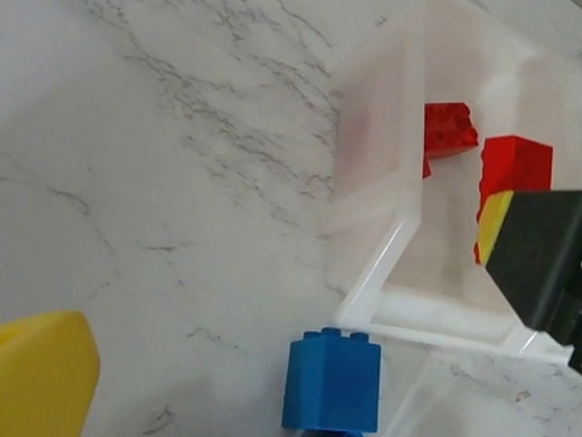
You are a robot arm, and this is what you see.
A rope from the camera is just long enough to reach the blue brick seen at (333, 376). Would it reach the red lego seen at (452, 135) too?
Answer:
No.
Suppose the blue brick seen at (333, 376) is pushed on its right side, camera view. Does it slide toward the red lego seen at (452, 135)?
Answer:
No.
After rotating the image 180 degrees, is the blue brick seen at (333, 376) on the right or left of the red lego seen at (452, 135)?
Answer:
Right.
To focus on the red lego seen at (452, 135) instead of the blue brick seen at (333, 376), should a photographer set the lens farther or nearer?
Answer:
Farther.
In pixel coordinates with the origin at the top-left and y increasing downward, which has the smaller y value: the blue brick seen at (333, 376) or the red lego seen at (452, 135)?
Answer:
The red lego.
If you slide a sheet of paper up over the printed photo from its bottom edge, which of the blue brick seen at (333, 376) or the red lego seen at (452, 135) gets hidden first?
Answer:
The blue brick.
